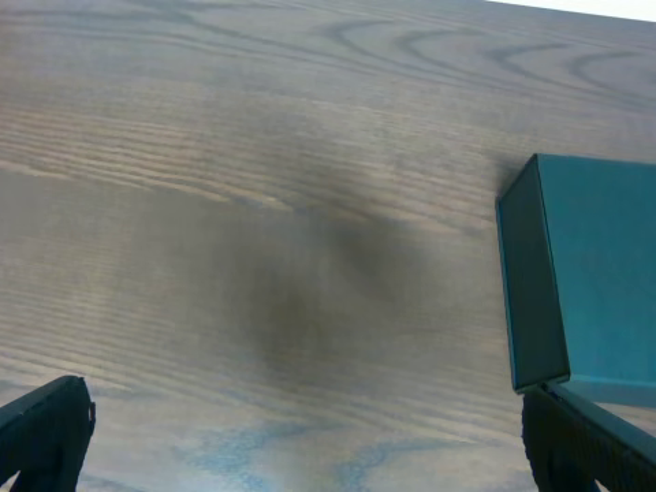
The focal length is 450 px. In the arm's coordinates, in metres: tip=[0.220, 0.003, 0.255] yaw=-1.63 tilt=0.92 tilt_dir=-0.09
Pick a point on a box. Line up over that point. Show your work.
Box: pixel (621, 231)
Where the gripper would land: (291, 448)
Offset right in the image ~ 0.240 m
Offset up in the image ~ 0.145 m
Image right, in the arm's axes = (cos(yaw), sin(yaw)) = (cos(-1.63), sin(-1.63)) = (-0.059, -0.998)
Image up, in the arm's axes = (-sin(yaw), cos(yaw)) = (0.998, -0.059)
Move = offset right * image right + offset up * image up = 0.240 * (-0.059, -0.998) + 0.145 * (0.998, -0.059) = (0.131, -0.248) m
Goal = tip + move = (0.220, 0.003) + (0.131, -0.248) = (0.351, -0.245) m
Distance to move = sqrt(0.131**2 + (-0.248)**2) = 0.280 m
Lined up already (within 0.02 m)? 0.280 >= 0.02, so no
